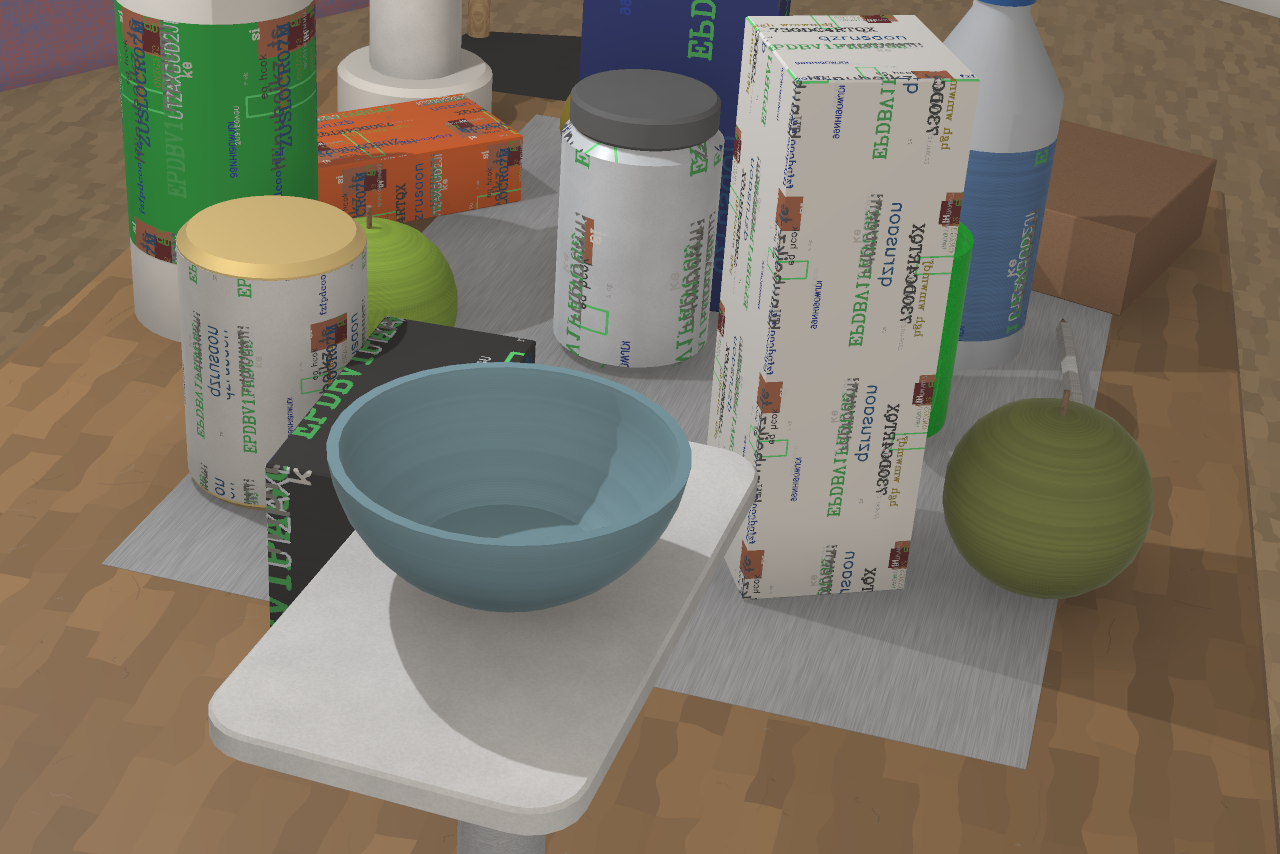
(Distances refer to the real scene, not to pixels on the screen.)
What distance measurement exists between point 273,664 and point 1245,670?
1.401 feet

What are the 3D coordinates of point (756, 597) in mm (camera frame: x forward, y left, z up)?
(791, -45, -66)

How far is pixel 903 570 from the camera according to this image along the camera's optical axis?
2.623 ft

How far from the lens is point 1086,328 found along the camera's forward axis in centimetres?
102.2

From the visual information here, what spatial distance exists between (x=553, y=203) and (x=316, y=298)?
1.152 ft

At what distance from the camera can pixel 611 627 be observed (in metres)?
0.510

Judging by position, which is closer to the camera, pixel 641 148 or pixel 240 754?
pixel 240 754

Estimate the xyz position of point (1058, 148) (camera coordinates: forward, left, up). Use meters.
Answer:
(1.110, -0.228, 0.152)

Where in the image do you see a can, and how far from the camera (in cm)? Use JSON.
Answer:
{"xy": [263, 329], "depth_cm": 78.1}

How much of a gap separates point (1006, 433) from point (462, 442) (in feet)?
0.964

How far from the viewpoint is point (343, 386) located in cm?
77.2

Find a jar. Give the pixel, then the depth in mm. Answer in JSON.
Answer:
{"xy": [637, 219], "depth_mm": 906}

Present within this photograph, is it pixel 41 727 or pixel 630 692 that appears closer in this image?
pixel 630 692

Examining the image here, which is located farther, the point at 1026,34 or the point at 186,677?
the point at 1026,34

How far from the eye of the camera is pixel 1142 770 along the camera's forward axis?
715 mm

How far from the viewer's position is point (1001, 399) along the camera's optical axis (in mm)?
950

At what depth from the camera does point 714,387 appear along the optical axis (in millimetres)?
817

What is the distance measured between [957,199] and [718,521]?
0.216 meters

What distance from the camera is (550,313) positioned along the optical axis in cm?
99.9
